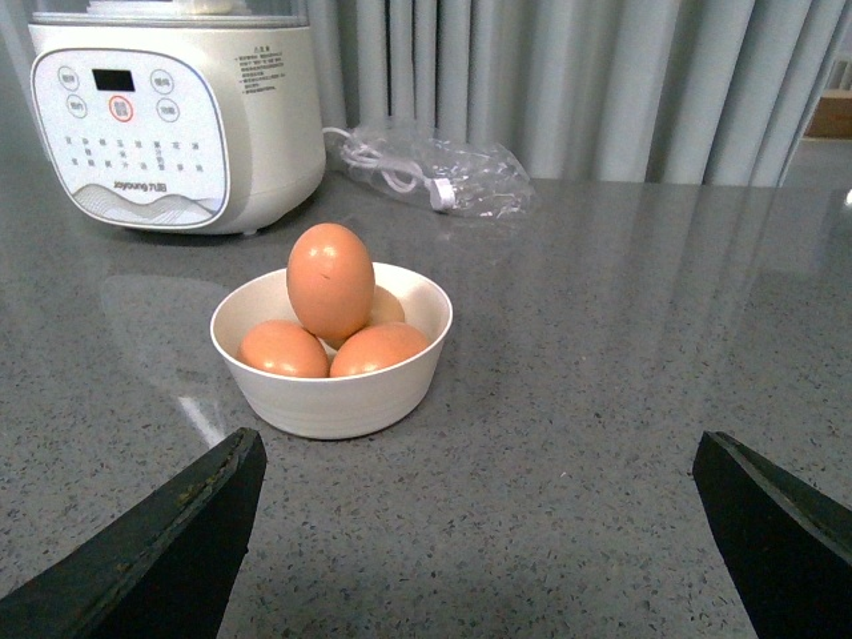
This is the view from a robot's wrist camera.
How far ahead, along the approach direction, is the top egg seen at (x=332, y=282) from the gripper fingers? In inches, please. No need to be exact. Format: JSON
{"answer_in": 6}

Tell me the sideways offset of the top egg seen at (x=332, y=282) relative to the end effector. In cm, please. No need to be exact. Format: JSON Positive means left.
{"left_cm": 5}

